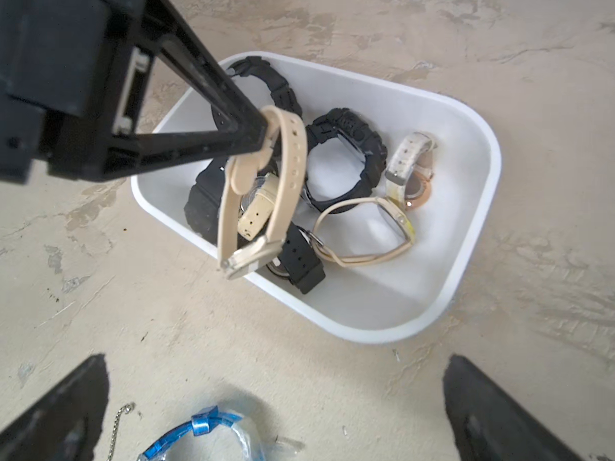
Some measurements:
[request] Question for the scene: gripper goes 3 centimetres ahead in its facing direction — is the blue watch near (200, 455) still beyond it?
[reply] yes
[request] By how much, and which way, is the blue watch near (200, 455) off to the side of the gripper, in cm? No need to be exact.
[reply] left by 5 centimetres
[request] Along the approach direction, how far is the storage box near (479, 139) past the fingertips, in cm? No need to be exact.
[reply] 15 centimetres
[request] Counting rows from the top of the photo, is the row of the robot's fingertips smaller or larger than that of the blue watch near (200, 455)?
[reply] smaller
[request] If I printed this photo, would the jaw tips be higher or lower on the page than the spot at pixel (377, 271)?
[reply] lower
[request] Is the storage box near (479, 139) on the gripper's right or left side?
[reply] right
